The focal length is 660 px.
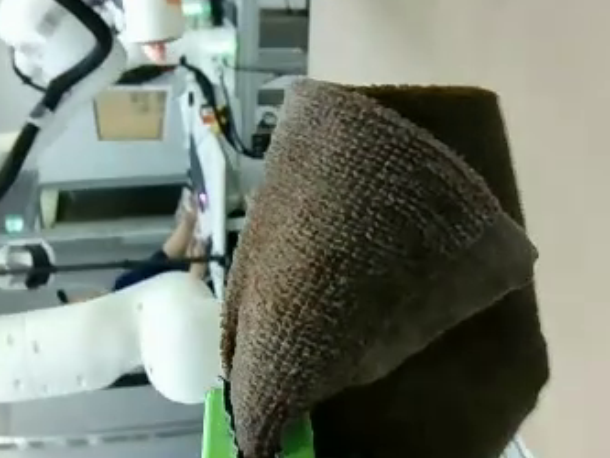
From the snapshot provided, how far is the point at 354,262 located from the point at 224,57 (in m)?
2.115

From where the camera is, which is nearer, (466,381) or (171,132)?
(466,381)

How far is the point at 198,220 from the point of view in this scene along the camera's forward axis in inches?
107.00

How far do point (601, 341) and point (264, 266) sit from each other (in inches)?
11.80

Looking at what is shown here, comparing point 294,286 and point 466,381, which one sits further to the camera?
point 466,381

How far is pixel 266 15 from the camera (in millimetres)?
2245

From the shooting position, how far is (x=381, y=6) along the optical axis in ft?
2.083

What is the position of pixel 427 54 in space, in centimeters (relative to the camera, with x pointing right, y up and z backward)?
(10.6, 14.8, -55.2)

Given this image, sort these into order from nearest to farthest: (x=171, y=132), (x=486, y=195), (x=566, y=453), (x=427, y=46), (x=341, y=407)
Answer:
(x=486, y=195) → (x=341, y=407) → (x=566, y=453) → (x=427, y=46) → (x=171, y=132)

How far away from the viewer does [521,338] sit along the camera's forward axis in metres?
0.156

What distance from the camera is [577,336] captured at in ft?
1.261

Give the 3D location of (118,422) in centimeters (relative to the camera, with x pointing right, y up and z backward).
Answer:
(-106.2, -112.3, -365.4)

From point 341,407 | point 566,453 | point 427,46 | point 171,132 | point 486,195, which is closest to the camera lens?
point 486,195

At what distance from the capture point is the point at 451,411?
0.154 metres

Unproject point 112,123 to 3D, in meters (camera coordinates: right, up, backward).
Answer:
(-0.932, 0.517, -3.148)

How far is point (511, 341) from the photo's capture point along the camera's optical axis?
0.156 metres

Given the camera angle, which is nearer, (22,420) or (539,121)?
(539,121)

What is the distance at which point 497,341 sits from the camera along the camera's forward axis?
0.507ft

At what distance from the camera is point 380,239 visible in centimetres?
12.3

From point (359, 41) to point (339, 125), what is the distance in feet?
2.005

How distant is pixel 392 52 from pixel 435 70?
0.295 ft

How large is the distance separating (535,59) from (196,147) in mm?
2401

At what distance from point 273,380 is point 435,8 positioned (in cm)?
46.9
